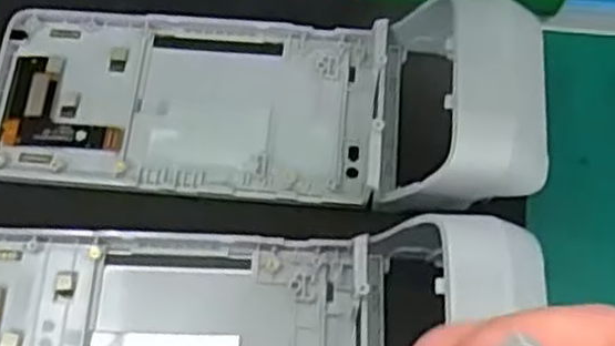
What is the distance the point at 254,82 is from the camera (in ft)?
1.156

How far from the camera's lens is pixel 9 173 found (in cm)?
33.4

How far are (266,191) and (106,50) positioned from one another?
100 mm

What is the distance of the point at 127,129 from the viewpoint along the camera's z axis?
0.340 meters

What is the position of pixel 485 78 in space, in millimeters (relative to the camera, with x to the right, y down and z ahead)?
(64, -34, 295)

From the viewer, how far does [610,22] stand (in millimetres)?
401

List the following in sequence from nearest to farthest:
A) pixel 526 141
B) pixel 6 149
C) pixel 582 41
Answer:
pixel 526 141
pixel 6 149
pixel 582 41

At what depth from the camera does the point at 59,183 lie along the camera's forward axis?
0.333 m

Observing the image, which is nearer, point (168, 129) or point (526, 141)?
point (526, 141)

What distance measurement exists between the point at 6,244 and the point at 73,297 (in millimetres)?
37

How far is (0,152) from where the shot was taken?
0.336 m

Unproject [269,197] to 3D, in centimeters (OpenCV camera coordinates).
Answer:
(-1.5, 1.0, 32.6)

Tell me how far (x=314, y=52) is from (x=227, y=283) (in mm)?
109

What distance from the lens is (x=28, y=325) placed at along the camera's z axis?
305mm

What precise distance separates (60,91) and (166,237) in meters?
0.083

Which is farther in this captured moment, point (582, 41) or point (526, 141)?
point (582, 41)

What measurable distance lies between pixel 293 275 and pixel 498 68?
0.352 feet

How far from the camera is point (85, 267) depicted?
0.315 metres

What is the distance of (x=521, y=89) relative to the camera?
0.299m

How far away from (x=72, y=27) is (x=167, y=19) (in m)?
0.043

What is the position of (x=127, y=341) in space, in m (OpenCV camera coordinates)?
(-0.067, 0.063, 0.304)

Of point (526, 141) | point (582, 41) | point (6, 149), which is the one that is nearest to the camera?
point (526, 141)

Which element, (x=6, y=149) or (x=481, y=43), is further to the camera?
(x=6, y=149)
